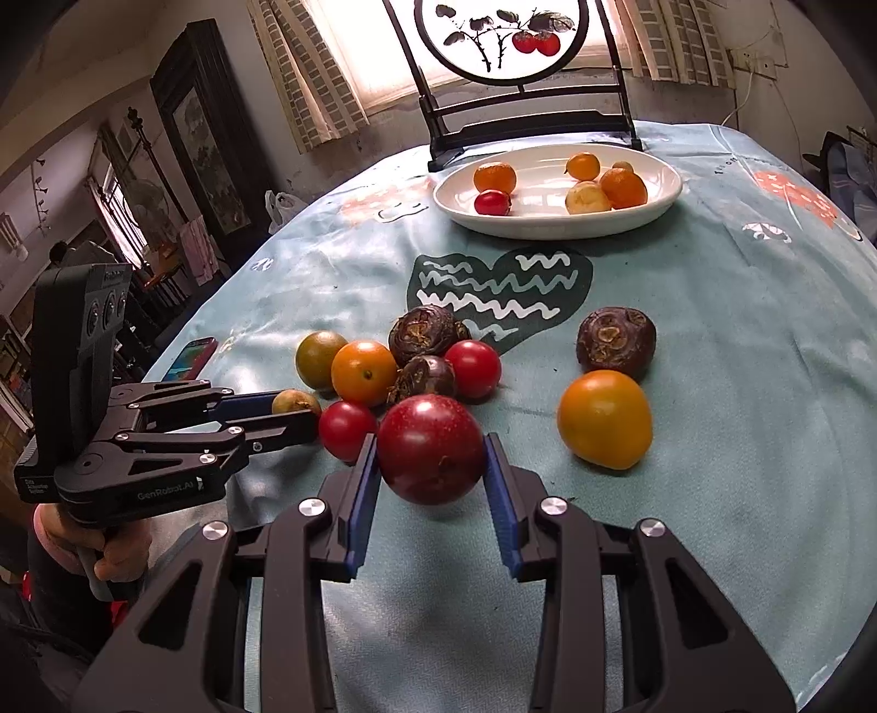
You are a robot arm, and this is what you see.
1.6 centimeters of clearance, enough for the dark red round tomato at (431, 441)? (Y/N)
N.
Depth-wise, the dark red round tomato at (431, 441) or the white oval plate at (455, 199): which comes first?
The dark red round tomato.
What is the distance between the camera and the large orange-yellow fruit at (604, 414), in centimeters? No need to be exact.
11 centimeters.
